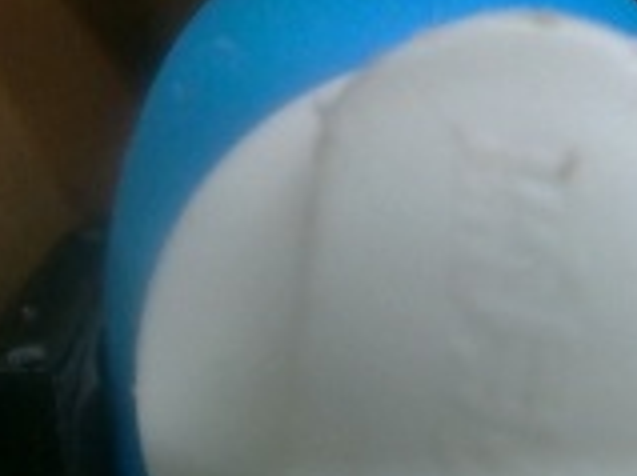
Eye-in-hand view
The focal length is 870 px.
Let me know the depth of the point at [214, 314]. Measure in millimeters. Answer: approx. 61 millimeters
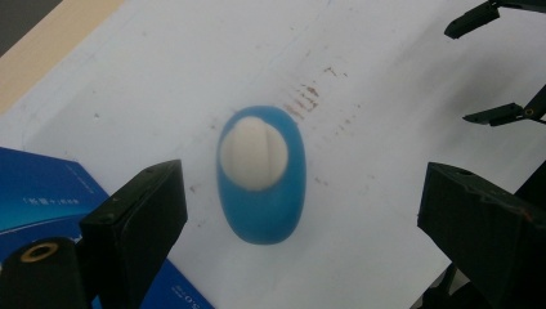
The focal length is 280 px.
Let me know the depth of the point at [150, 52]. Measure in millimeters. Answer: approx. 352 millimeters
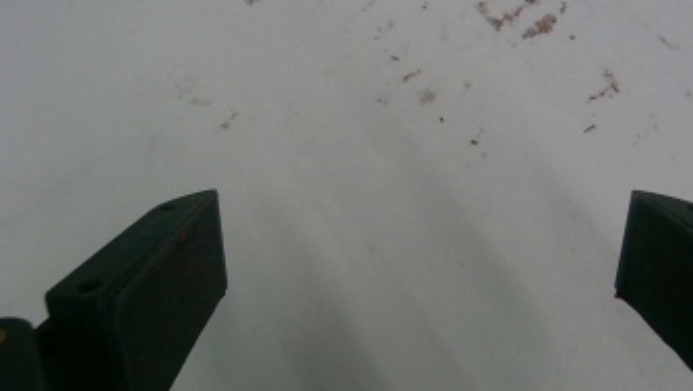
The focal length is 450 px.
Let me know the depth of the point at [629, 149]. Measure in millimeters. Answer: approx. 145 millimeters
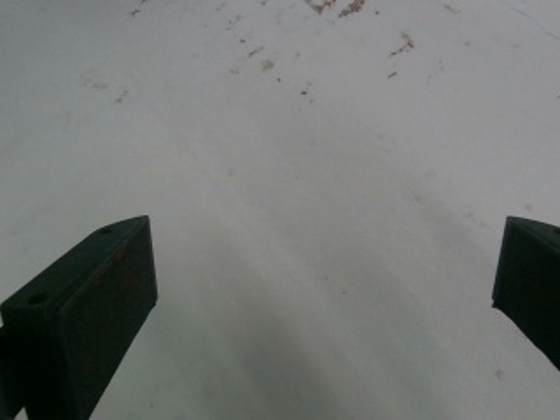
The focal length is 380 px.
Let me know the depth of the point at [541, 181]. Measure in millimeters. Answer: approx. 151 millimeters
